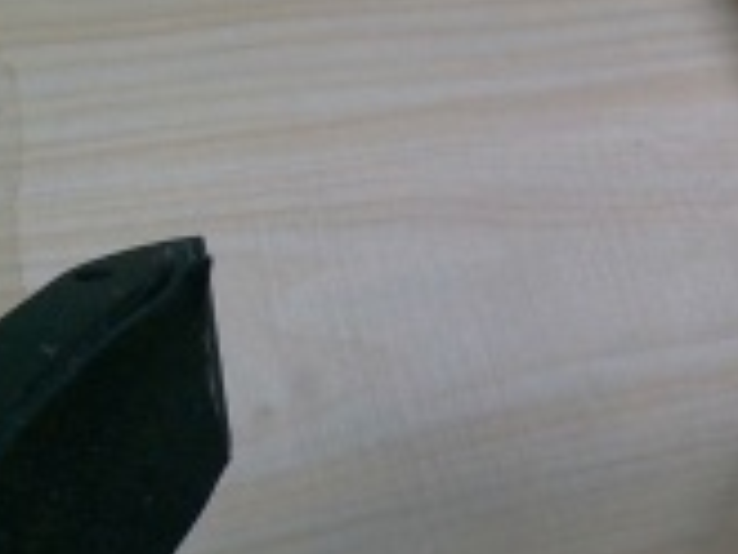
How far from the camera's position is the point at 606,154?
194 millimetres

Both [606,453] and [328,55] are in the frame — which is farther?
[328,55]

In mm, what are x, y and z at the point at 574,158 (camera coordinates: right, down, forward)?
(42, -24, 194)

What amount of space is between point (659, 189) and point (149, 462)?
130 millimetres

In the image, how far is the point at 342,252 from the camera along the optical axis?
0.629 ft

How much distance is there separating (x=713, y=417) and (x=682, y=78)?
0.075 meters

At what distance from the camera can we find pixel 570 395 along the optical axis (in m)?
0.174

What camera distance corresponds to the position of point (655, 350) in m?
0.175

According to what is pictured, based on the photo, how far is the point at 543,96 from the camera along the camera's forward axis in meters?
0.201

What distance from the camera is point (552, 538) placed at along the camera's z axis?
0.538 feet

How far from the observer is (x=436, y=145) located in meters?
0.199

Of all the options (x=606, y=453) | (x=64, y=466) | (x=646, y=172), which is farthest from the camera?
(x=646, y=172)

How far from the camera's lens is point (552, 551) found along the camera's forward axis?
0.535 feet

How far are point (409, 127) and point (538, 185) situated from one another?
29 mm

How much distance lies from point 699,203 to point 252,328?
0.294 ft

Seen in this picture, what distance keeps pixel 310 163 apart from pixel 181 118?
1.11 inches

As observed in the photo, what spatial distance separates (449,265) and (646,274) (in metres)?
0.038

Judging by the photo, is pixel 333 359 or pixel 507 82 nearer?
pixel 333 359

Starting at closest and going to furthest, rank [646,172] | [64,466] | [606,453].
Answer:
1. [64,466]
2. [606,453]
3. [646,172]

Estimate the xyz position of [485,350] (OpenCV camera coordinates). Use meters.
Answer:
(0.022, 0.014, 0.180)

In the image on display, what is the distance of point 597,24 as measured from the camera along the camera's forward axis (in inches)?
8.15

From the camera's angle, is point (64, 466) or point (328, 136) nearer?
point (64, 466)

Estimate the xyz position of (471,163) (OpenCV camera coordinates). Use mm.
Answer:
(21, -23, 197)
